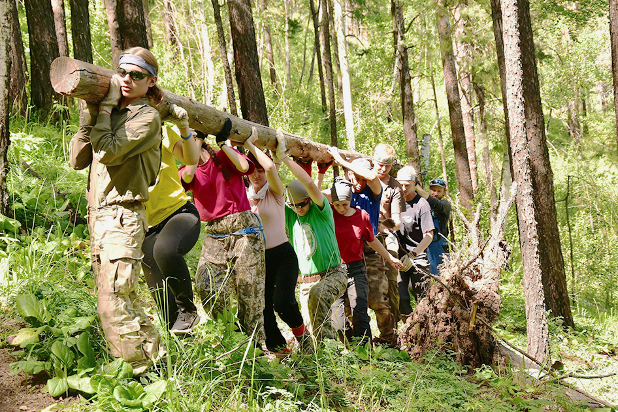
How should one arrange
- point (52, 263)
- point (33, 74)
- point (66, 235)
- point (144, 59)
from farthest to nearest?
point (33, 74) > point (66, 235) > point (52, 263) > point (144, 59)

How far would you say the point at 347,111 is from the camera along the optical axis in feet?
56.7

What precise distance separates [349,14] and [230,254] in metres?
26.3

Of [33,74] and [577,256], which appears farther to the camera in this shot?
[577,256]

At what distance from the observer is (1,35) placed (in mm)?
4756

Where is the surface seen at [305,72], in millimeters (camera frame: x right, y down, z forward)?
(-202, -7547, 28683)

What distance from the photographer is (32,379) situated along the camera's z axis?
343 centimetres

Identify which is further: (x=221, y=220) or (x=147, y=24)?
(x=147, y=24)

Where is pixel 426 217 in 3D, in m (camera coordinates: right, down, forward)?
(1.63, 0.15, 7.01)

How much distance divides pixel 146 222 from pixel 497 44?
28.0 ft

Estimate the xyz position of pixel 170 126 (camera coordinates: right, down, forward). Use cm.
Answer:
(-120, -68, 438)

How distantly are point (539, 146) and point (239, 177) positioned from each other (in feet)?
17.3

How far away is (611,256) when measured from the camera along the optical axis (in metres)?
15.9

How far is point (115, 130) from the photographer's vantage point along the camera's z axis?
3249mm

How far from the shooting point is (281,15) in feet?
66.3

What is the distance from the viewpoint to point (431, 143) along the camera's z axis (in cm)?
2305

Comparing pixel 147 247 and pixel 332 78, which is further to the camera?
pixel 332 78

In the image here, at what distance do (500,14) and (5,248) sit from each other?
8093 millimetres

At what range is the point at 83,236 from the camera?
5983mm

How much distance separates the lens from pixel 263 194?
16.1ft

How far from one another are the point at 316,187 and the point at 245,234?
0.97 metres

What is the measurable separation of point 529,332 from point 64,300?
5619mm

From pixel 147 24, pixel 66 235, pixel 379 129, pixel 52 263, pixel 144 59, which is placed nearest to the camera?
pixel 144 59
